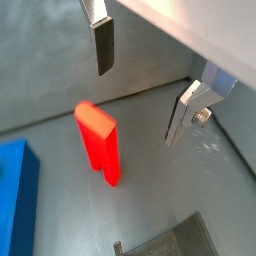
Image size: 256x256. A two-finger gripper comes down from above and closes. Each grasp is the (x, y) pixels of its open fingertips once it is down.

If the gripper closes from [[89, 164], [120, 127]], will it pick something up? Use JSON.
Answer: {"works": true}

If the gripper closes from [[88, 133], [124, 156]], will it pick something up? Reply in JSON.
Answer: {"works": false, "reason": "finger_hits_object"}

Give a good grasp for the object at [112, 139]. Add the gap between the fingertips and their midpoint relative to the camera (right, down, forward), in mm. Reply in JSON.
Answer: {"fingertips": [[87, 162], [120, 127]], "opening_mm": 55, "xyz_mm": [-26, 14, 198]}

